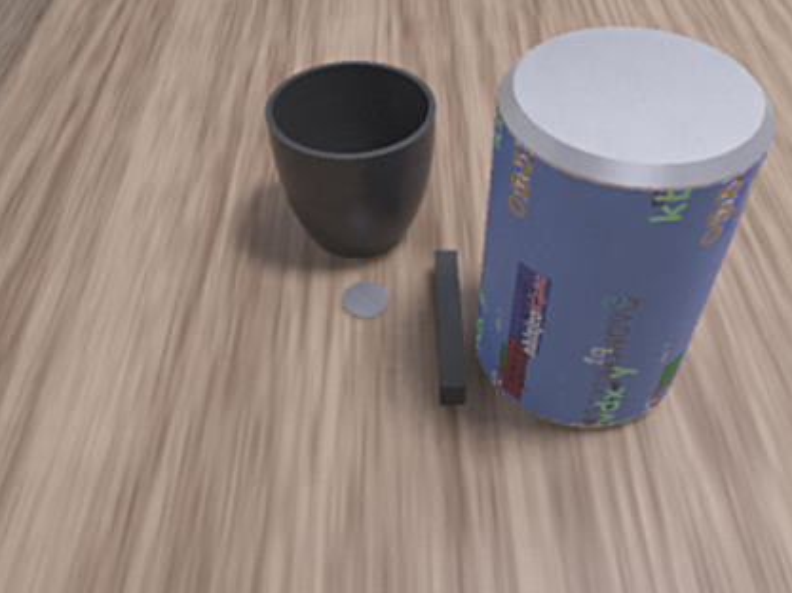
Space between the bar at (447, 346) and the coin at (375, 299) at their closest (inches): 0.7 inches
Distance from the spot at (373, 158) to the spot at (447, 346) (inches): 2.8 inches
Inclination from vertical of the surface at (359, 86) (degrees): 1 deg
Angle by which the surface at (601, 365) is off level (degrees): 90 deg
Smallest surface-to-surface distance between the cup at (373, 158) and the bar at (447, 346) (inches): 0.6 inches
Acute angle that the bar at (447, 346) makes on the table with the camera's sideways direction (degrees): 90 deg
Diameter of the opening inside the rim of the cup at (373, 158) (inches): 2.3 inches
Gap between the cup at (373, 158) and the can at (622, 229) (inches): 1.6 inches
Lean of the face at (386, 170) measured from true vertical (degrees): 1 deg
